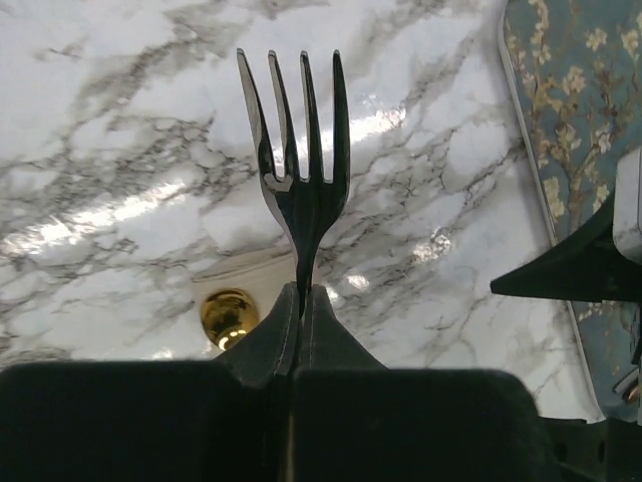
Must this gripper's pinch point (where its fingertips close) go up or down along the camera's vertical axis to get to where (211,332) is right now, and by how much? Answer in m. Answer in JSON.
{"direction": "down", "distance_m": 0.042}

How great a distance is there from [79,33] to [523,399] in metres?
0.318

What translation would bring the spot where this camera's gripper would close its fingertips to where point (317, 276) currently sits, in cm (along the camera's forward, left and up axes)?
(16.7, -0.1, -0.6)

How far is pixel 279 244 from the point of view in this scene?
1.000ft

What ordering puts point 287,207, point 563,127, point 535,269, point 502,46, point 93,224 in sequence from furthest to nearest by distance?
point 563,127 > point 502,46 > point 93,224 > point 535,269 > point 287,207

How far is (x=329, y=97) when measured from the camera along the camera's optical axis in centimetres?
30.0

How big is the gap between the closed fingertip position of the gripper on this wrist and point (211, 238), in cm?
16.2

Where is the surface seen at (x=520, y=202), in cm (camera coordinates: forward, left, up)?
(36.0, -18.1, 4.0)

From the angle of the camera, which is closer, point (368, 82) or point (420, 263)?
point (368, 82)

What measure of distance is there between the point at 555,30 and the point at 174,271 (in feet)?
1.245

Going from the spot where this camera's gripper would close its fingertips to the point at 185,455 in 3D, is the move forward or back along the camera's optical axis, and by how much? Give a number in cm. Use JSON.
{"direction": "back", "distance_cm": 11.7}

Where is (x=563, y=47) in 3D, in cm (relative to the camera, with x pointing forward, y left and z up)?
(34.5, -21.3, 17.6)

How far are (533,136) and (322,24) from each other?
8.19 inches

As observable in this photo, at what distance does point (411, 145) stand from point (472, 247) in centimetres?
10.9

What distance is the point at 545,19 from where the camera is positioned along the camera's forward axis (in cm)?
33.7

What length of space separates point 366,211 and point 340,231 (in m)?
0.027

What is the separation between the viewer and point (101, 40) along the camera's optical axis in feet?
0.838

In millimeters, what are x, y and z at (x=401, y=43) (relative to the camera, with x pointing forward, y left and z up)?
(311, -62, 161)

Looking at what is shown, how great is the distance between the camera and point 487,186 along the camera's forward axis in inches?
13.71

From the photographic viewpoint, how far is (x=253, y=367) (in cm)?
7.5

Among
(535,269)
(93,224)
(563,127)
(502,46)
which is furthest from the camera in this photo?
(563,127)

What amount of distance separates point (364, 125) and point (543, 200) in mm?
185

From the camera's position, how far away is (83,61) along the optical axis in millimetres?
254

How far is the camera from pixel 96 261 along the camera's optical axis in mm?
271

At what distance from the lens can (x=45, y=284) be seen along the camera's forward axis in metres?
0.265

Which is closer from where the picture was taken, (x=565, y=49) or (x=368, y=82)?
(x=368, y=82)

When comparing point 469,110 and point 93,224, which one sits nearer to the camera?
point 93,224
